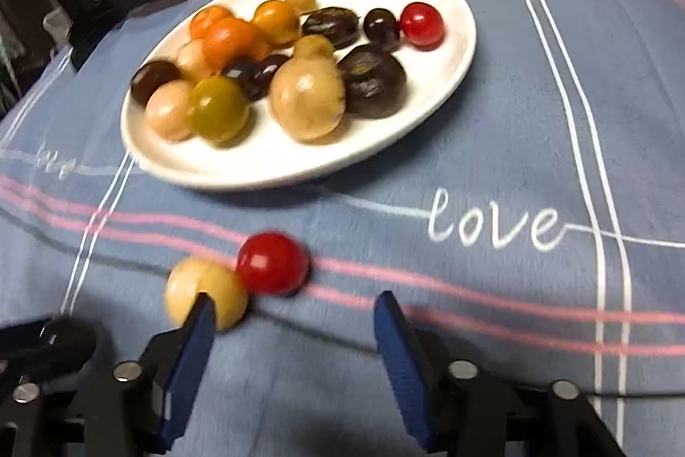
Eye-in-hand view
To end up at the red tomato near 273,263, should the blue cloth near 599,161 be nudged left or right? -> left
relative to the white oval plate near 266,159, is the blue cloth near 599,161 left or right in the picture? -> right
Does the blue cloth near 599,161 need to move down or up in the image so that it reaches the red tomato near 273,263? -> down
With the red tomato near 273,263 as the fixed target, is the dark cherry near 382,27 moved down or up in the image? -> down
In the image, should the dark cherry move up or down to reach the white oval plate near 266,159? -> down
Check this for me: is the red tomato near 273,263 narrower than 0.8in? -> Nope
